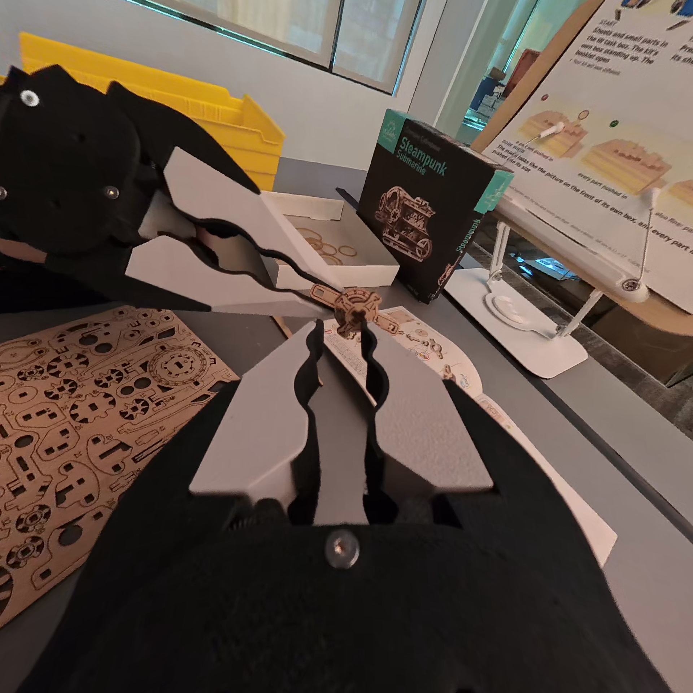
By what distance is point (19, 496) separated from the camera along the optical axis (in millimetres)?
153

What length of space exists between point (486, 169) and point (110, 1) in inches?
105.71

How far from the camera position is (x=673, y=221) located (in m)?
0.261

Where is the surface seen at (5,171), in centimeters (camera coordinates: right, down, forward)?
(-14.2, -7.3, 12.1)

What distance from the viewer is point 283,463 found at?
0.068 meters

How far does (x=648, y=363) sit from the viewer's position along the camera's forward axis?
2030mm

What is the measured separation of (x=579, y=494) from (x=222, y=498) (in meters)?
0.330

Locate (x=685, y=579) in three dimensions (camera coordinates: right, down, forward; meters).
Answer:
(0.278, 0.191, 0.238)

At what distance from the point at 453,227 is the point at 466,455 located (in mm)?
327

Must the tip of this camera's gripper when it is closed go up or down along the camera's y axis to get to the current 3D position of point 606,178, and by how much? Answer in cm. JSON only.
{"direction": "up", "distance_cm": 15.7}

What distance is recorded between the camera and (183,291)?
0.470 feet

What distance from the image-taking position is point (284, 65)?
2.232 metres

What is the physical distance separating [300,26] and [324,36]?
0.210 metres

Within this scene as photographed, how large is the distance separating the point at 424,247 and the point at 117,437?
36.4 centimetres

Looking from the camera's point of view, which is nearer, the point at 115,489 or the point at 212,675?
the point at 212,675

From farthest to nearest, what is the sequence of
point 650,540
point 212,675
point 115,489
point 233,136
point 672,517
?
point 233,136 > point 672,517 > point 650,540 > point 115,489 > point 212,675

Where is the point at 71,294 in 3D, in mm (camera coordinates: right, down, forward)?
(-224, -43, 237)

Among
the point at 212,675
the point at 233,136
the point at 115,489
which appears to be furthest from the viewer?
the point at 233,136

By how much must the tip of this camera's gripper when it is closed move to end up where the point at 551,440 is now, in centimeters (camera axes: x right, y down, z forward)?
(21.3, 11.1, 14.7)

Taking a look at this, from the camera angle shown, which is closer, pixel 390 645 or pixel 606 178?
pixel 390 645

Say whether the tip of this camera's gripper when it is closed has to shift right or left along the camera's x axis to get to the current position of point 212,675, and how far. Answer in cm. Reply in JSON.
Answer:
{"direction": "left", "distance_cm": 1.6}

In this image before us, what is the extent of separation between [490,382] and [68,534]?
36.5 centimetres

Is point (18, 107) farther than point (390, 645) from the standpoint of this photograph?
Yes

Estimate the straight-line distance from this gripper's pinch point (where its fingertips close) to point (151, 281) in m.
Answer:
0.095

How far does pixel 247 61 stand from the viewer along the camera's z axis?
6.908 feet

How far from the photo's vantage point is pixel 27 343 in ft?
0.684

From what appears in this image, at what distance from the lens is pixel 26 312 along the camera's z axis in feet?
0.741
